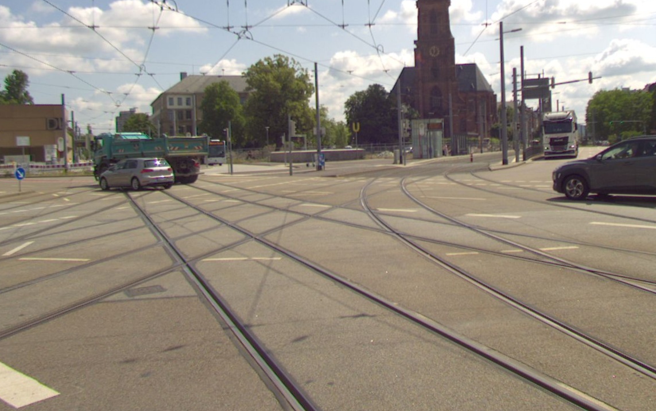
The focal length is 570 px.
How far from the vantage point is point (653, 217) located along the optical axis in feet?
37.8

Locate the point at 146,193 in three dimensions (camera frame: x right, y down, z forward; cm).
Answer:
(-782, -55, 2554)

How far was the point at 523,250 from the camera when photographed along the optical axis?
8440 mm

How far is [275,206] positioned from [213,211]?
7.81 ft

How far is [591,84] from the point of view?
39.9 meters

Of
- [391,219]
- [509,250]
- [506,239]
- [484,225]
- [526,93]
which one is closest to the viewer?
[509,250]

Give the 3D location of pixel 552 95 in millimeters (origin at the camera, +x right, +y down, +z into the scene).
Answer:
(16796, -7894, 41067)

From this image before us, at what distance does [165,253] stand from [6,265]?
7.68 feet

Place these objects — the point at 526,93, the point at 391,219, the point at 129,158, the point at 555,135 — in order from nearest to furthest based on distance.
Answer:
1. the point at 391,219
2. the point at 129,158
3. the point at 526,93
4. the point at 555,135

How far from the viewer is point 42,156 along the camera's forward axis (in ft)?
224

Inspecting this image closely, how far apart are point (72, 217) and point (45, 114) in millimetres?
56633

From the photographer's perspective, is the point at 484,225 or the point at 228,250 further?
the point at 484,225

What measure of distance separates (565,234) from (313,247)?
4369 mm

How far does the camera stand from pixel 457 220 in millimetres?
12505

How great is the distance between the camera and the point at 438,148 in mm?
61990

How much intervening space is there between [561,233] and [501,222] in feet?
6.96

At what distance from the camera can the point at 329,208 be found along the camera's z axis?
57.0 ft

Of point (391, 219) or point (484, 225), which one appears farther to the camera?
point (391, 219)

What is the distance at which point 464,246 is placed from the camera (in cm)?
897

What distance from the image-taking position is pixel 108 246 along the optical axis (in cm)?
1108

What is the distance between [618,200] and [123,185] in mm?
21063

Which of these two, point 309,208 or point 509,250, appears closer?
point 509,250

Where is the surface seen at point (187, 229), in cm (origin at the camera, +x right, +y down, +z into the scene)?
(-318, 50, 1344)
